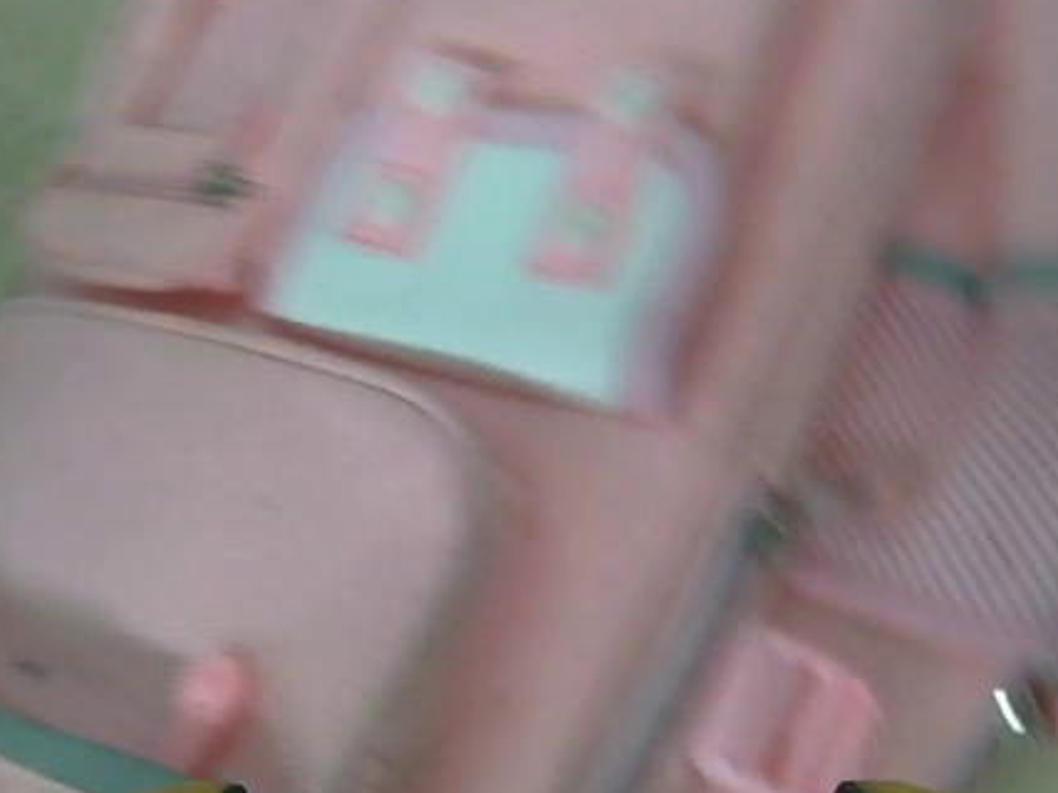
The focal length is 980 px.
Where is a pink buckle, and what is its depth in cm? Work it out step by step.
Location: (791, 722)
Endpoints: (715, 695), (863, 764)
Span in the image = sqrt((863 - 715)^2 + (764 - 695)^2) = 163 px
True span: about 3.3 cm
Depth = focal length * true span / span in the image = 980 * 3.3 / 163 = 19.8 cm
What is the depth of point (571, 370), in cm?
21.1
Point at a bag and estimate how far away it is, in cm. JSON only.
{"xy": [467, 467], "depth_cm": 20.0}
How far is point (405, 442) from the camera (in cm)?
20.8
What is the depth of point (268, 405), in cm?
23.6
